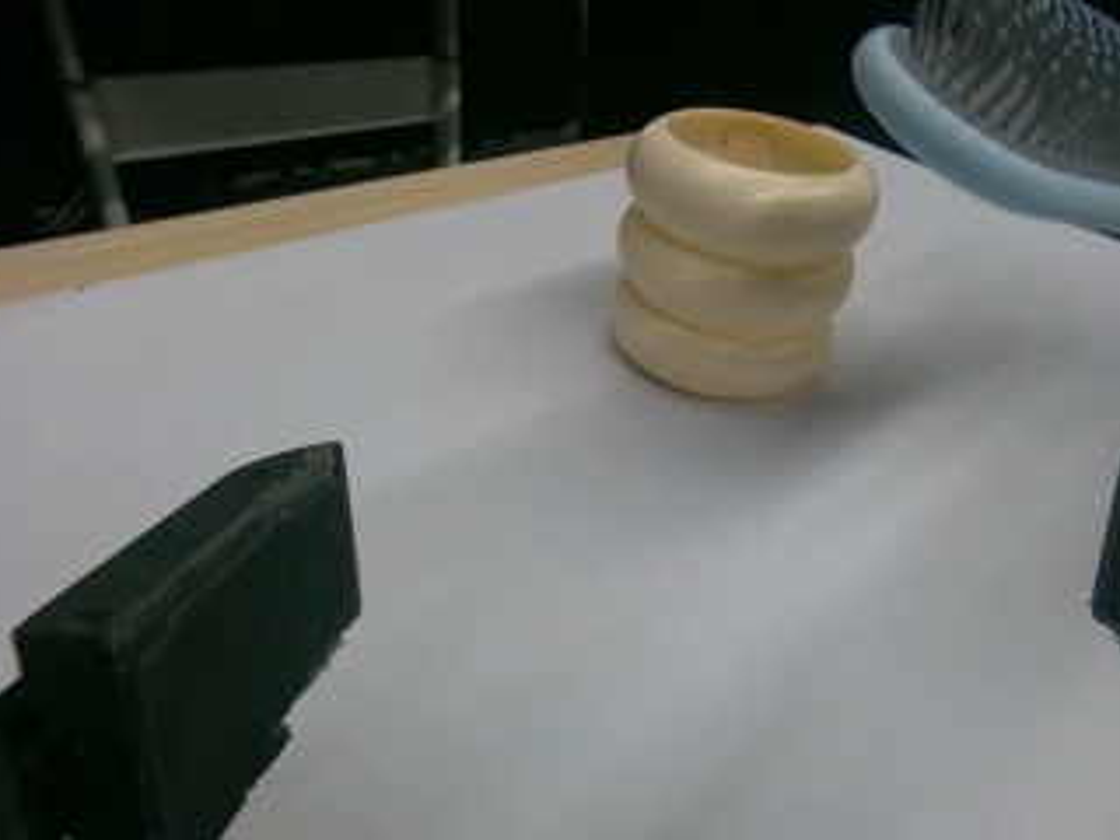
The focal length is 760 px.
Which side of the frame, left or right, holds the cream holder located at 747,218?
right
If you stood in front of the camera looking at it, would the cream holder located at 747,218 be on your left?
yes
